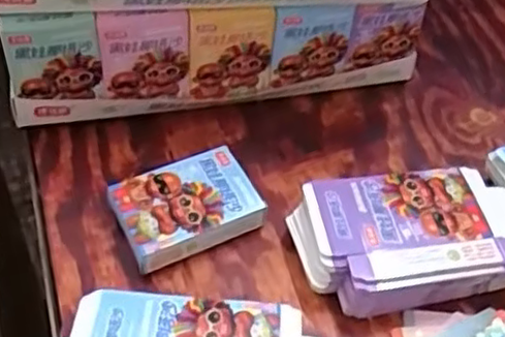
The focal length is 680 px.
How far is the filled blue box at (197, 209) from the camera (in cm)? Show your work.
Endpoints: (123, 232), (251, 181)
Physical span ≈ 9.8 cm
Span in pixels = √((251 - 123)² + (232 - 181)²) = 138 px
Depth = focal length · physical span / span in pixels = 680 · 9.8 / 138 = 48.3 cm
